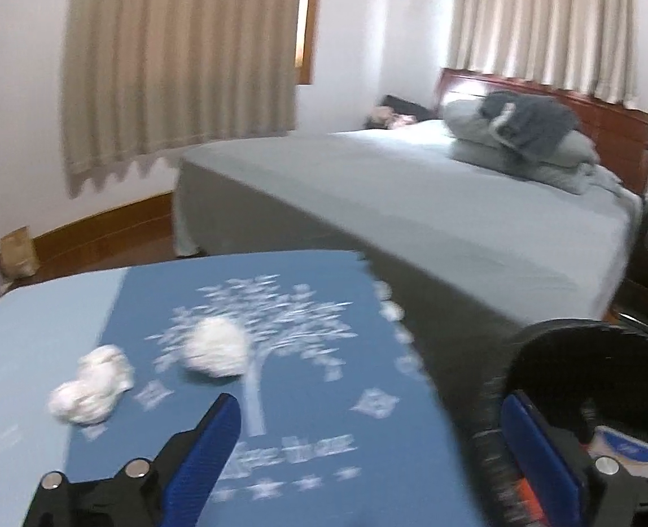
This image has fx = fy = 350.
Prompt: Determine the distance from point (335, 364) to the blue-clothed table near (315, 506). (Unit: centimetres) Just the number.
Response: 13.3

Prompt: Determine the distance from point (347, 524) to point (101, 477). (Unit: centimetres) Just the number.
Response: 18.1

Prompt: Determine the distance from point (106, 171) to point (298, 197). (Unit: centimetres) Just the number.
Response: 147.5

Prompt: Determine the distance from point (454, 301) to point (306, 75). (Unit: centimetres) Just the number.
Response: 225.5

Prompt: Work out how far the blue-clothed table near (315, 506) is from the camera's viewpoint. (Unit: centimetres) Just the number.
Response: 17.7

Prompt: quick check: point (335, 364) or point (454, 301) closer to cam?
Response: point (335, 364)

Prompt: camera distance: point (101, 477) less than point (298, 197)? Write 1 for yes and 0 for no.
Response: 1

Prompt: Report the depth value at point (306, 75). (Unit: centimetres) Just the number.
Response: 225.4

